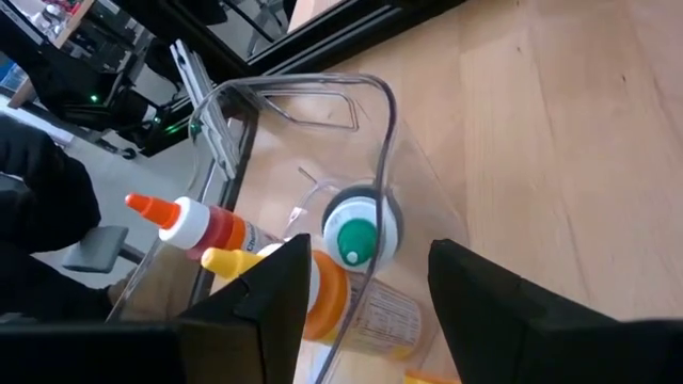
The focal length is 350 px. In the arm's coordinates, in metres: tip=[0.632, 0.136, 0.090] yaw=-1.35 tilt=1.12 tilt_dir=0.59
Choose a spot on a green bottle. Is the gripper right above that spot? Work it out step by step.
Green bottle: pixel (359, 230)
Going straight down, the gripper lands at: (387, 258)
Error right in the picture ≈ -0.008 m
Error up in the picture ≈ 0.011 m
Picture right, in the arm's axes = (cos(yaw), sin(yaw)) = (cos(-1.35), sin(-1.35)) = (0.219, -0.976)
Picture up, in the arm's axes = (-sin(yaw), cos(yaw)) = (0.976, 0.219)
Move = error right × picture right + error up × picture up = -0.008 × (0.219, -0.976) + 0.011 × (0.976, 0.219) = (0.009, 0.010) m
Target = tip + move = (0.632, 0.136) + (0.009, 0.010) = (0.641, 0.146) m
Distance to move = √(0.009² + 0.010²) = 0.013 m
Lined up (within 0.02 m)? 0.013 < 0.02, so yes
